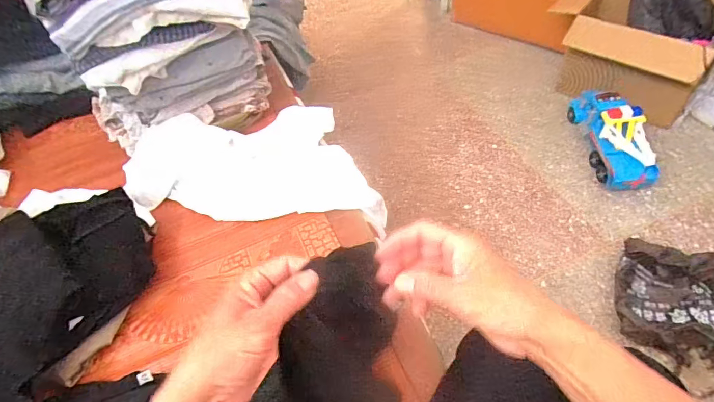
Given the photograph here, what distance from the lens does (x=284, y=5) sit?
113.4 cm

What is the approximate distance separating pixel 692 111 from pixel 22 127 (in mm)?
1730

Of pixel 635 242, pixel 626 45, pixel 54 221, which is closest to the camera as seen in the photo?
pixel 54 221

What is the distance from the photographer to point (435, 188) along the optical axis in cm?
119.0

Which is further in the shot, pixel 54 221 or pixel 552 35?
pixel 552 35

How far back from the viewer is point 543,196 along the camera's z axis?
1117 mm

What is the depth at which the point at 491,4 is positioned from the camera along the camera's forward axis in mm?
1422

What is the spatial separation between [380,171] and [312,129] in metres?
0.508

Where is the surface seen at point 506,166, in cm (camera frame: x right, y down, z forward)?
(45.4, -10.6, 118.9)

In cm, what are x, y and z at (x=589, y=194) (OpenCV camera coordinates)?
(64.4, -1.8, 108.7)

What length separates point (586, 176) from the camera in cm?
112.2

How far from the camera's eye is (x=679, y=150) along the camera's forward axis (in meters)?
1.105

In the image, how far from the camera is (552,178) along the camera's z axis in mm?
1138

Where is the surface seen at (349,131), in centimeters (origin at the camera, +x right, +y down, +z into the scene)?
(-2.8, -24.2, 137.1)

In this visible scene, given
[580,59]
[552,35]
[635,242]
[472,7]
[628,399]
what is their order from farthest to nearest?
[472,7] > [552,35] > [580,59] > [635,242] > [628,399]

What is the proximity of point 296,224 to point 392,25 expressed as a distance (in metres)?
1.273

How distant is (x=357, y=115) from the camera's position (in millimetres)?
1415

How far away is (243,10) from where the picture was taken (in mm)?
656

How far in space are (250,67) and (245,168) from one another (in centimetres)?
19.9

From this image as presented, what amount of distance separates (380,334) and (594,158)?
924mm

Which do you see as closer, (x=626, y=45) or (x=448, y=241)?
(x=448, y=241)

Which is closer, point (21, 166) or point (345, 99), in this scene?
point (21, 166)

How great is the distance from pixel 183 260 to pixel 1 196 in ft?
1.441
